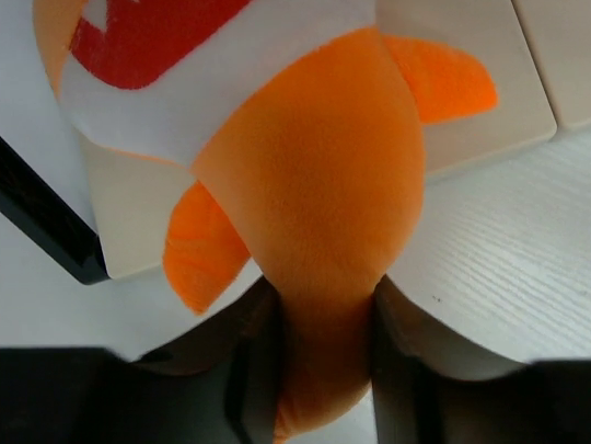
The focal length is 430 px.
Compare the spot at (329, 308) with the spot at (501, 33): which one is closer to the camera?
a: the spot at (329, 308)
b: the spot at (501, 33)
a: the spot at (329, 308)

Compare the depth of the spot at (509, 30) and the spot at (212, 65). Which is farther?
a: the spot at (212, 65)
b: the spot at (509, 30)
b: the spot at (509, 30)

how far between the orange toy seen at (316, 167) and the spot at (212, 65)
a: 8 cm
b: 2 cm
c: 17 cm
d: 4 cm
d: 4 cm

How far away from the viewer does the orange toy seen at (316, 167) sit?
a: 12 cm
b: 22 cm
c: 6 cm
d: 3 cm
a: 12 cm

